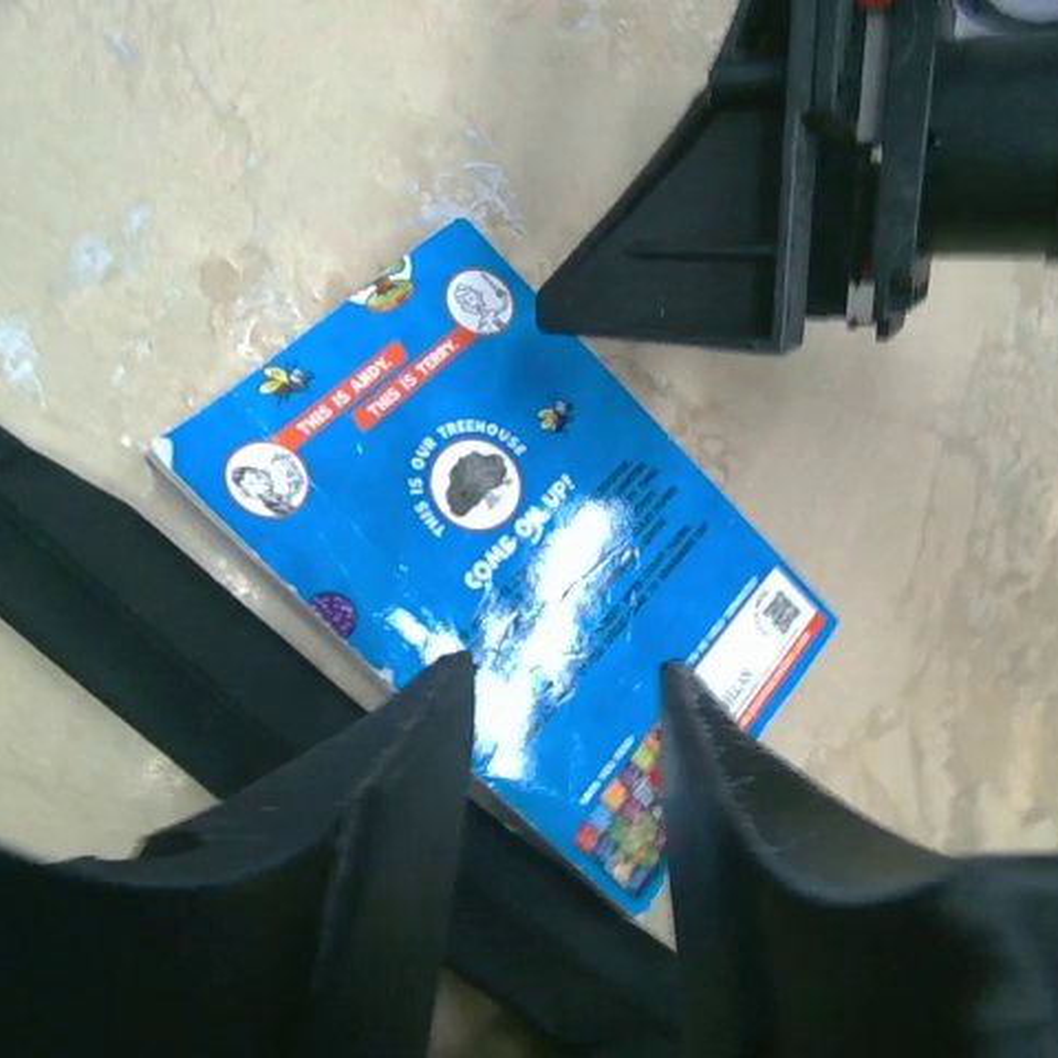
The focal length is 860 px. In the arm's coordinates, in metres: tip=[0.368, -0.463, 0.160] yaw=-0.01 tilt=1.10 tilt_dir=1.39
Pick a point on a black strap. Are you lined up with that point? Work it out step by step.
Black strap: at (93, 574)
Going straight down, the gripper lands at: (438, 704)
Error right in the picture ~ -0.102 m
Error up in the picture ~ 0.035 m
Picture right, in the arm's axes = (cos(yaw), sin(yaw)) = (cos(-0.01), sin(-0.01)) = (1.000, -0.010)
Picture up, in the arm's axes = (-sin(yaw), cos(yaw)) = (0.010, 1.000)
Move = error right * picture right + error up * picture up = -0.102 * (1.000, -0.010) + 0.035 * (0.010, 1.000) = (-0.102, 0.036) m
Target = tip + move = (0.368, -0.463) + (-0.102, 0.036) = (0.266, -0.427) m
Length of the move = sqrt((-0.102)**2 + 0.036**2) = 0.108 m
Lined up (within 0.02 m)? 0.108 >= 0.02, so no
